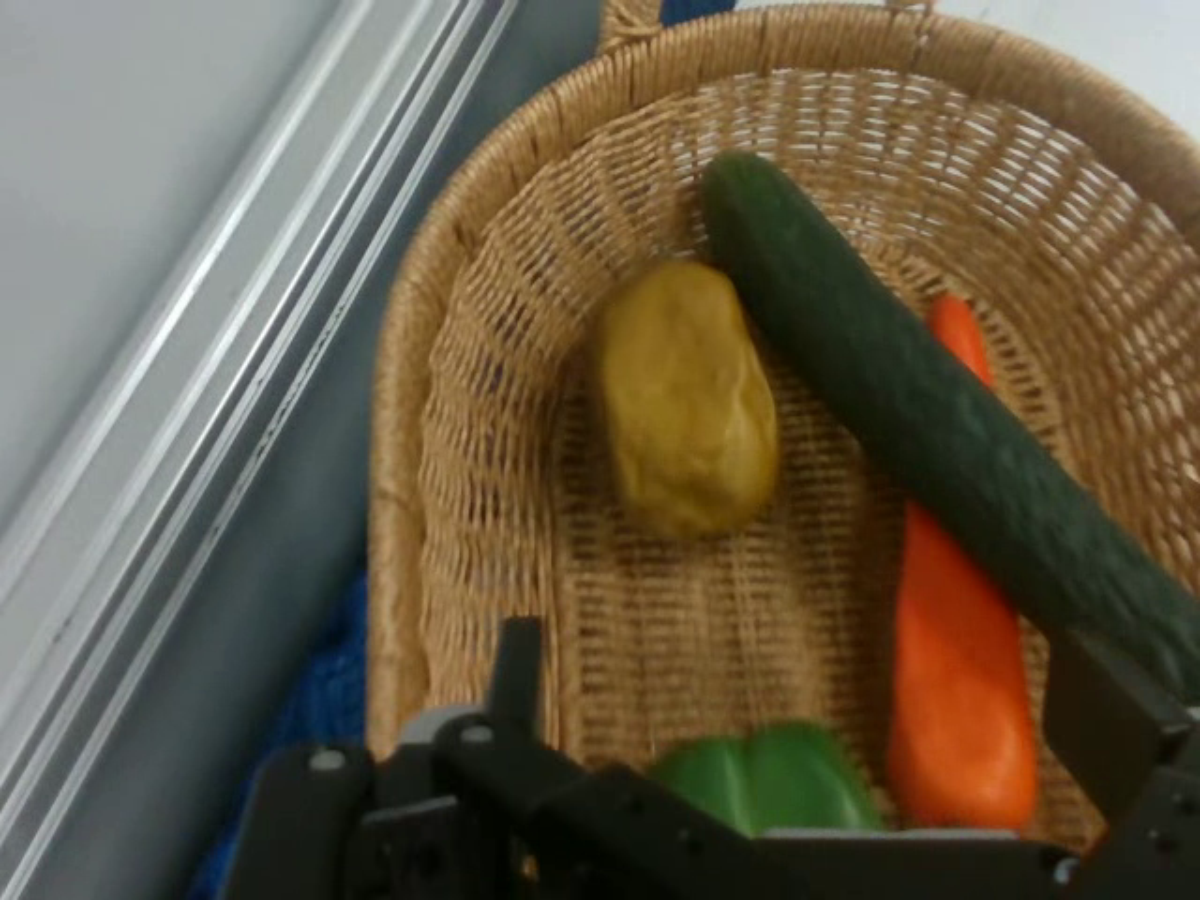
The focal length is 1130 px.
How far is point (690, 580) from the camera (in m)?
0.370
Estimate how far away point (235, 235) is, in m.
0.508
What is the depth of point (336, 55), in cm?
54.4
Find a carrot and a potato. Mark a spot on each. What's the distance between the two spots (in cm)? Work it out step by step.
Carrot: at (960, 677), depth ≈ 32.0 cm
Potato: at (689, 422), depth ≈ 33.7 cm
Gap in the image plane ≈ 10.4 cm
Depth gap = 33.7 − 32.0 = 1.7 cm
Distance = √(gap in the image plane² + depth gap²) = √(10.4² + 1.7²) = 10.5 cm
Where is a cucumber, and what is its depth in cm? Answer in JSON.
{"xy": [938, 422], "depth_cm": 33.8}
